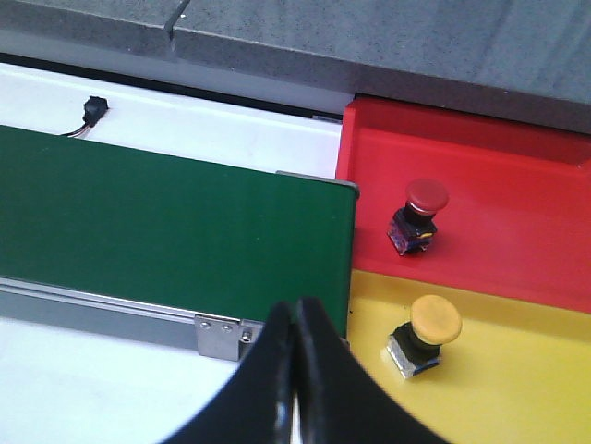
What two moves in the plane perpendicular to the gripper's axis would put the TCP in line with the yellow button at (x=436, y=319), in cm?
Right 10.1 cm, then down 12.1 cm
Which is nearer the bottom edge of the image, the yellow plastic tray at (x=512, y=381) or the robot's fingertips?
The yellow plastic tray at (x=512, y=381)
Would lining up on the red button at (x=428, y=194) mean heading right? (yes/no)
Yes
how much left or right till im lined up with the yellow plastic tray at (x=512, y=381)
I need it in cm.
Right 18.1 cm
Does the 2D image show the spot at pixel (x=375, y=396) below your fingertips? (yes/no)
Yes
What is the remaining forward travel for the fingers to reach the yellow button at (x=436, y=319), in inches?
7.4 in
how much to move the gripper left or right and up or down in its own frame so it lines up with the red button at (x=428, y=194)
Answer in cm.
Right 11.7 cm, then down 5.9 cm
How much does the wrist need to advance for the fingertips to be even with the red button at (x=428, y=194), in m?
0.293 m
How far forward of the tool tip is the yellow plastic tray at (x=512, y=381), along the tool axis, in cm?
21.7 cm
